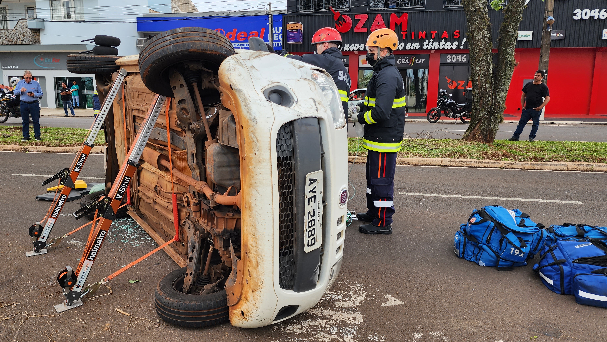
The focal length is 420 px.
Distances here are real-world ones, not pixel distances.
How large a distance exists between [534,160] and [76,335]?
8.82 m

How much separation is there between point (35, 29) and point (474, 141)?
2934 centimetres

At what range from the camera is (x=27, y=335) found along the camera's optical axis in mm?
2646

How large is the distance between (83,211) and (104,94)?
68.4 inches

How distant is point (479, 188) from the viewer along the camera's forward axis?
6.84 m

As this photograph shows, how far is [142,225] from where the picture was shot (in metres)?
4.40

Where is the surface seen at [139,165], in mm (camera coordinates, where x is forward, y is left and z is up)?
(4301, 1691, 58)

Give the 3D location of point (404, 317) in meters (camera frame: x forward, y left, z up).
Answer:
(2.97, -0.71, -1.03)

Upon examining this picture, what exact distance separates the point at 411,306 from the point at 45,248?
3.44 meters

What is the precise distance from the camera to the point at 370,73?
954 inches

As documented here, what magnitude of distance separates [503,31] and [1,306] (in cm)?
1111

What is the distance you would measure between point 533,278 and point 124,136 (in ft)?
13.8

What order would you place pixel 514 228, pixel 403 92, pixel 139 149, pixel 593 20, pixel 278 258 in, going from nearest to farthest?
pixel 278 258 → pixel 139 149 → pixel 514 228 → pixel 403 92 → pixel 593 20

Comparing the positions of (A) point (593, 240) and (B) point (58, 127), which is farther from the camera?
(B) point (58, 127)

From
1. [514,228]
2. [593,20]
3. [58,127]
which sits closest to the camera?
[514,228]

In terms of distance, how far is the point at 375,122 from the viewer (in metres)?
4.48

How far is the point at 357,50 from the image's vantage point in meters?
24.2

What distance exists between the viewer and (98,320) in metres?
2.82

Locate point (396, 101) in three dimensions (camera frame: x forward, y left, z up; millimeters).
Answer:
(4590, -1016, 763)

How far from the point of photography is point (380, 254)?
4136 mm

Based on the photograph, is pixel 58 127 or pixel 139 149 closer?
pixel 139 149

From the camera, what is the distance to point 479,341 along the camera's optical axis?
271cm
